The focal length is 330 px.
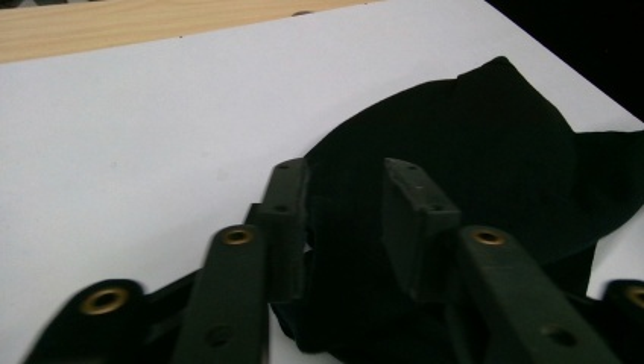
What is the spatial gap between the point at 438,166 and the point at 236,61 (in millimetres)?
181

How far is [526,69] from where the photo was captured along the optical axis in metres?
0.364

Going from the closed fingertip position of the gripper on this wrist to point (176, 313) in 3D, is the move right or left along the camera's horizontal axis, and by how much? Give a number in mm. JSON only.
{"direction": "left", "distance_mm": 38}

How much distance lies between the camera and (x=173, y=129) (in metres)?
0.223

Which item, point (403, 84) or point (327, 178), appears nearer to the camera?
point (327, 178)

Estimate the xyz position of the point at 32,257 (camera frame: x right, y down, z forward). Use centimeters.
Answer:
(-14.5, 3.8, 16.4)

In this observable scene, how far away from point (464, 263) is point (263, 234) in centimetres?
4.3

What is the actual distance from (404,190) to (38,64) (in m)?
0.276

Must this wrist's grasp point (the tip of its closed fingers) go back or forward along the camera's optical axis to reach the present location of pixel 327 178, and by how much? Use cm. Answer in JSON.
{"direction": "forward", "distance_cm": 8.8}

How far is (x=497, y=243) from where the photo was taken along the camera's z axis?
0.069 m

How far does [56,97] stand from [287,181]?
0.706 feet

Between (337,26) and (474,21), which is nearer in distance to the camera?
(337,26)

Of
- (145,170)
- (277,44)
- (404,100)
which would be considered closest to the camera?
(145,170)

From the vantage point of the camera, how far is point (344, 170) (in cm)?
20.7

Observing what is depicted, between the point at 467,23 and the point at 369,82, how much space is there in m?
0.194

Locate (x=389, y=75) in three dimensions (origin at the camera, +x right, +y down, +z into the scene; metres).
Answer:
(0.063, -0.099, 0.304)

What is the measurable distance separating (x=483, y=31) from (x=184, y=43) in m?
0.336

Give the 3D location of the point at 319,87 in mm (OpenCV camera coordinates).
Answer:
(-2, -80, 276)

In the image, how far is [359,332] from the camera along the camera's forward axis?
159 mm

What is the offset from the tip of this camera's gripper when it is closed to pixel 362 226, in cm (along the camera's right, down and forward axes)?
(1.3, 2.3, 7.2)

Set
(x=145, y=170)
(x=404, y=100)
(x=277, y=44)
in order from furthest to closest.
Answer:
(x=277, y=44) > (x=404, y=100) > (x=145, y=170)

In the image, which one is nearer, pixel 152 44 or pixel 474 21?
pixel 152 44

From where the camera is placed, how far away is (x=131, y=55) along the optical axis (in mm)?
252

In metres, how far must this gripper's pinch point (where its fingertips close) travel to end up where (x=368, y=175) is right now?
0.096

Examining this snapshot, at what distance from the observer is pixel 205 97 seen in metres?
0.244

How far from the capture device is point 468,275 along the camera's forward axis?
6.4cm

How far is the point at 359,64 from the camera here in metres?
0.304
